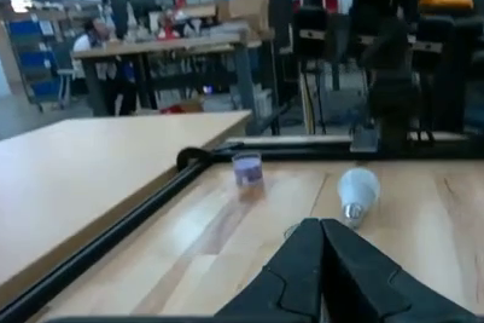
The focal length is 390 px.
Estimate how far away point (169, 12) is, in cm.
280.7
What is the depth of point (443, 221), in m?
0.490
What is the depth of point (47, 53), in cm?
521.7
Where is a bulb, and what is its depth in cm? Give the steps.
Location: (357, 185)
Edges: (342, 212), (370, 171)
Span in pixels = √((370 - 342)² + (212 - 171)²) = 50 px
True span ≈ 6.9 cm
Depth = focal length · true span / span in pixels = 390 · 6.9 / 50 = 53.8 cm
